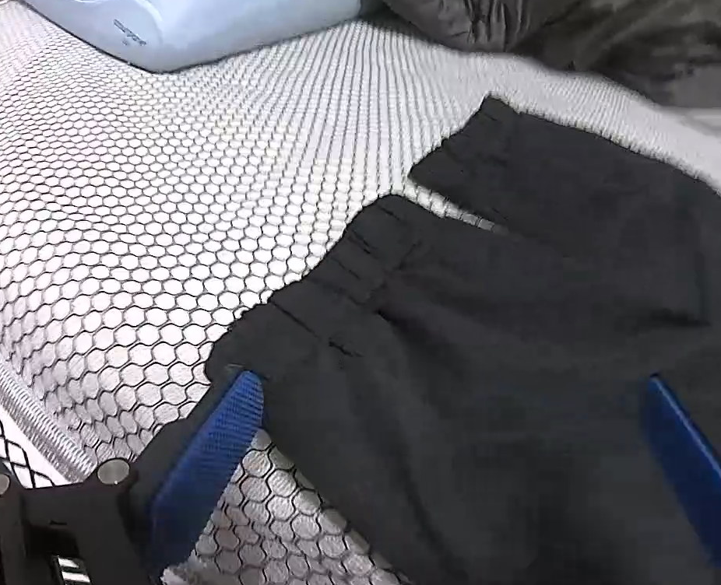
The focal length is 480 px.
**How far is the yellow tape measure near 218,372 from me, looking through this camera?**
No yellow tape measure in view, so I can't say.

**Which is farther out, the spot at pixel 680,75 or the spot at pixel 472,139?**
the spot at pixel 680,75

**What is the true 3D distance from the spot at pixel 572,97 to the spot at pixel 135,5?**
53.4 centimetres

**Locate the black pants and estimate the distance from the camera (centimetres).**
540,355, 21.6 centimetres

